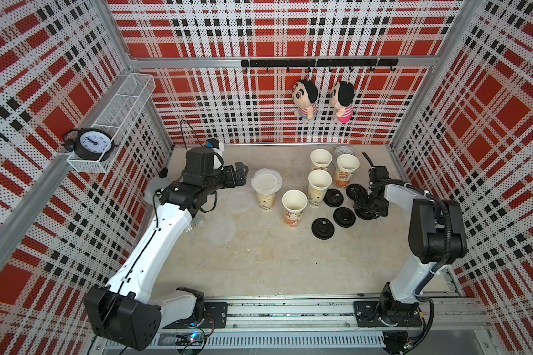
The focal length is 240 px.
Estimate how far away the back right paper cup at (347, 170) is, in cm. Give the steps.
True size ≈ 15.2 cm
Opposite edges: (345, 188), (349, 153)
Size in the image = √((349 - 345)² + (188 - 153)²) = 35 px
Depth = focal length × true size / size in the image = 240 × 15.2 / 35 = 104.2 cm
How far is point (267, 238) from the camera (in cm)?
91.9
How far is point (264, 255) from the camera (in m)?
0.88
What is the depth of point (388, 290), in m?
0.67
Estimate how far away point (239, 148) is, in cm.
128.4
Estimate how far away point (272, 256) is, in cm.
87.7
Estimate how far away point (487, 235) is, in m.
0.74
